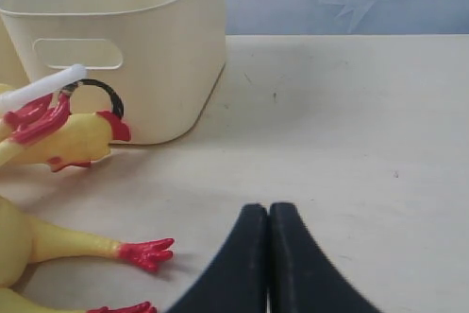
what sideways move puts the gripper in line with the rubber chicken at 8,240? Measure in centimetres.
I'd say 16.8 centimetres left.
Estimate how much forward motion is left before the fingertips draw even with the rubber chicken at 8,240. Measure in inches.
6.3 inches from the fingertips.
